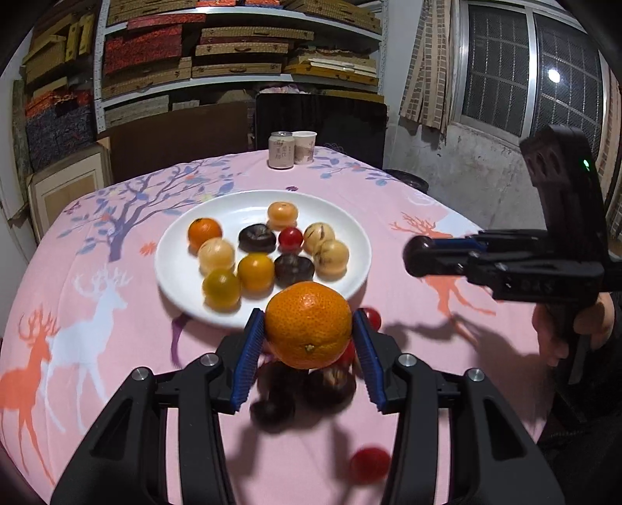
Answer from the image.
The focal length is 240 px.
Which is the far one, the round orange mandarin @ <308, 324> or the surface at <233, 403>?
round orange mandarin @ <308, 324>
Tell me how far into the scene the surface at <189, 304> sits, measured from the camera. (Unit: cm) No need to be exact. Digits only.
20
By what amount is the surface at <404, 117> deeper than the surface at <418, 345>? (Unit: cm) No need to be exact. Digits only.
127
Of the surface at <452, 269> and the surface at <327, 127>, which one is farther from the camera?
surface at <327, 127>
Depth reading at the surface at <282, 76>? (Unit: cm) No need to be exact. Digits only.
116
